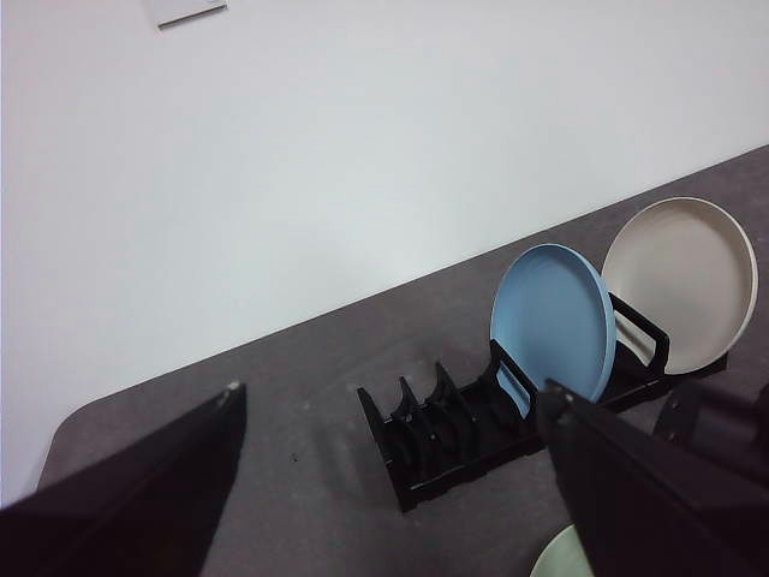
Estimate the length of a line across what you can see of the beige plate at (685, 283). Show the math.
Actual size ≈ 18.7 cm
Edges: (642, 209), (733, 345)
Size in pixels = √((733 − 642)² + (345 − 209)²) = 164 px
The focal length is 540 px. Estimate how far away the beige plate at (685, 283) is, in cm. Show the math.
Distance = focal length × actual size ÷ size in pixels = 540 × 18.7 ÷ 164 = 61.6 cm
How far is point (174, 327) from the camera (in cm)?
86.0
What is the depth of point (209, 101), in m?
0.729
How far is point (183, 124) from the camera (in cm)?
73.3
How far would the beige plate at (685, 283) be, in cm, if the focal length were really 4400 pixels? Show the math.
Distance = focal length × actual size ÷ size in pixels = 4400 × 18.7 ÷ 164 = 501.7 cm
